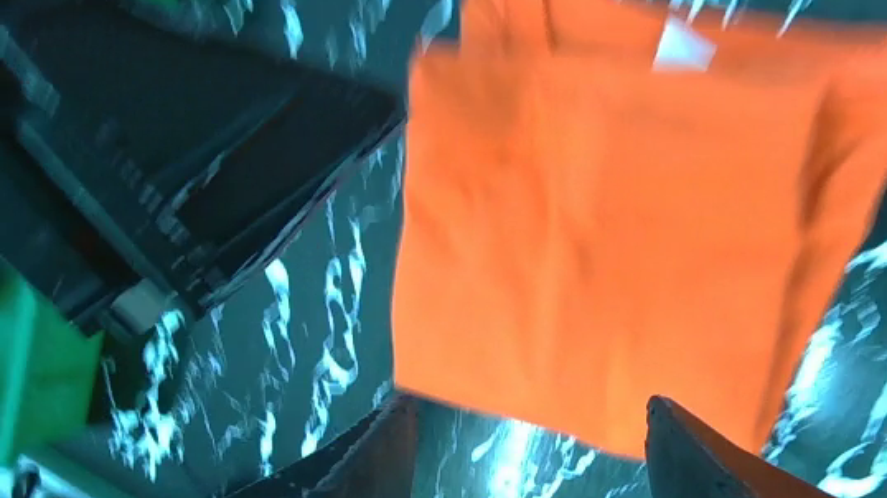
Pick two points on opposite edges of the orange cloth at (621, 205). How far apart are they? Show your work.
Actual size: about 21.3 cm
Edges: (407, 160), (851, 254)
Size in the image = sqrt((851 - 407)^2 + (254 - 160)^2) = 454 px
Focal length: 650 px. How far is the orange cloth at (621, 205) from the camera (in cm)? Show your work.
Distance from the camera = focal length * actual size / size in the image = 650 * 21.3 / 454 = 30.5 cm
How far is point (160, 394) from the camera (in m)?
0.449
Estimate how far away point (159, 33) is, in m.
0.135
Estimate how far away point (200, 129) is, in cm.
14.2
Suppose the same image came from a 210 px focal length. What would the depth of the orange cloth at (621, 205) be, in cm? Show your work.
Distance from the camera = focal length * actual size / size in the image = 210 * 21.3 / 454 = 9.9 cm
